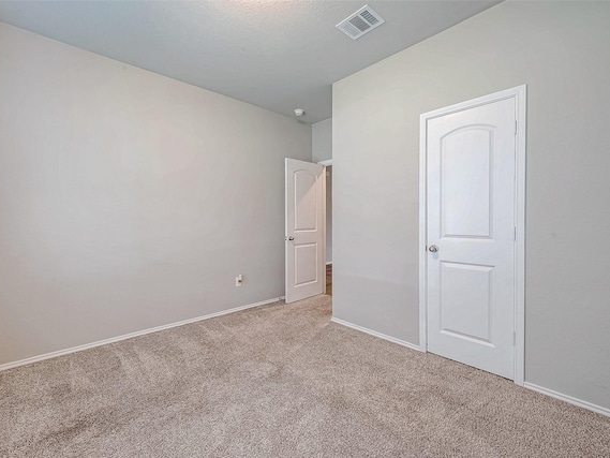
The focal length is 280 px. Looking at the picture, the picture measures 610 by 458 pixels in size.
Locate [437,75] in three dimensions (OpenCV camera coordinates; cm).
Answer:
(111, -128, 234)

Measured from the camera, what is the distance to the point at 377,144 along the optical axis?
2.76m

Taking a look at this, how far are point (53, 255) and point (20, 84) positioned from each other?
1400 millimetres

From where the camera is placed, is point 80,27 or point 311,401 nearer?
point 311,401

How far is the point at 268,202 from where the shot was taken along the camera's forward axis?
3.95m

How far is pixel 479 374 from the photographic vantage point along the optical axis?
6.87 ft

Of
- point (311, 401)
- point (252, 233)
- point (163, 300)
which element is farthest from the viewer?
point (252, 233)

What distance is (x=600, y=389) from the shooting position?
1.68 meters

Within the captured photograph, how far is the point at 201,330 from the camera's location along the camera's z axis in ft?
9.65

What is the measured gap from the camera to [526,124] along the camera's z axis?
6.27 ft

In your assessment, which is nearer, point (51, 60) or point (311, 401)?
point (311, 401)

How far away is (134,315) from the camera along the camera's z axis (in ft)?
9.17

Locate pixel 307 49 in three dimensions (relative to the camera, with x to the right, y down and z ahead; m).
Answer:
(0.02, -1.61, 2.50)

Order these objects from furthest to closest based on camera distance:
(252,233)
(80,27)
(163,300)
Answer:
(252,233)
(163,300)
(80,27)

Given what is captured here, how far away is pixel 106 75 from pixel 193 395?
2.89 meters

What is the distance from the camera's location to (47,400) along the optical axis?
1788mm

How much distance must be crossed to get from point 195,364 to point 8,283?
160 cm

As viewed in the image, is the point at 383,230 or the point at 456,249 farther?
the point at 383,230

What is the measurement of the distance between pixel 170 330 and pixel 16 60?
268cm

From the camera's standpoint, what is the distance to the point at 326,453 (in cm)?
138

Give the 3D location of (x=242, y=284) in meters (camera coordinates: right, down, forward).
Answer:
(-0.82, 0.74, 3.67)

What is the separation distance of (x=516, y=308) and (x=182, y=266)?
3.09 m

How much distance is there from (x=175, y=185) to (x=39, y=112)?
120 cm
